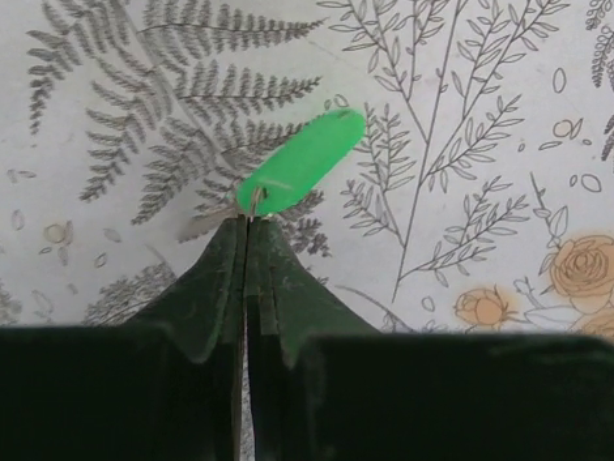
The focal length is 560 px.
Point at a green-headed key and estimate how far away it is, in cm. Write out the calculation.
Pixel: (312, 150)
Edge pixels: (283, 144), (318, 181)
Size in pixels = sqrt((318 - 283)**2 + (181 - 144)**2) = 51 px
True size ~ 1.8 cm
Distance = focal length * true size / size in pixels = 560 * 1.8 / 51 = 19.8 cm
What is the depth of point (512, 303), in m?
0.209
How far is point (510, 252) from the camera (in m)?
0.201
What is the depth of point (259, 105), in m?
0.183
